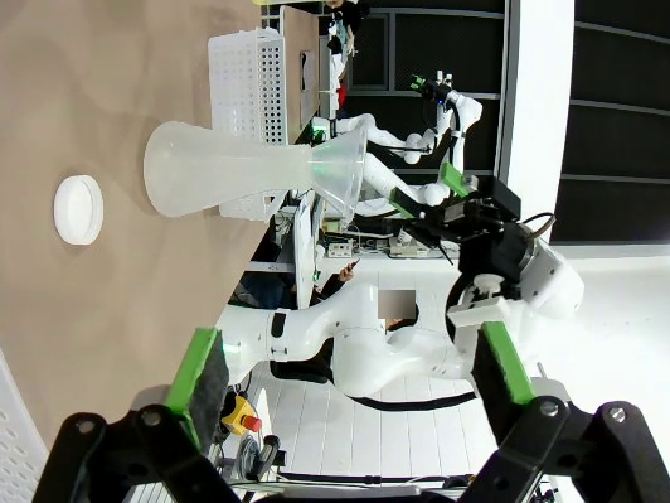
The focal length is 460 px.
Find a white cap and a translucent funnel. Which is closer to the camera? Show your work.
White cap: pixel (79, 201), depth: about 30.7 cm
Translucent funnel: pixel (197, 168), depth: about 42.8 cm
Compare the depths: 30.7 < 42.8
Closer: white cap
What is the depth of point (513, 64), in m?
4.19
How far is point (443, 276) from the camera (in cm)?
480.1
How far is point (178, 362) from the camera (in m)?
0.50
